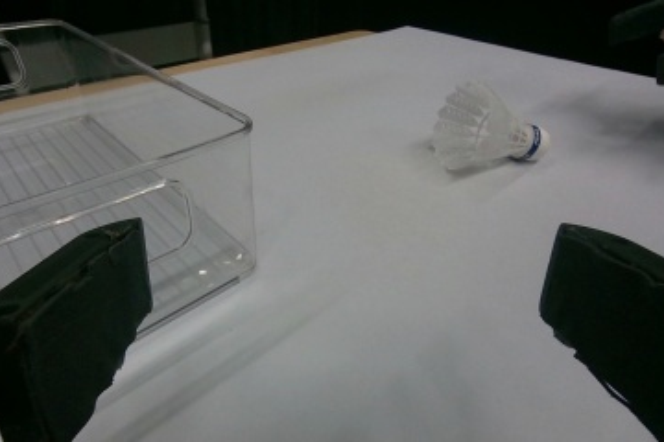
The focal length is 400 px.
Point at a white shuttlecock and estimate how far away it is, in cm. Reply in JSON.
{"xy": [482, 126], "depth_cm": 26.8}
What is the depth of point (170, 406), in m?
0.15
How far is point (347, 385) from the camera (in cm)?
15.6
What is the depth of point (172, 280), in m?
0.17
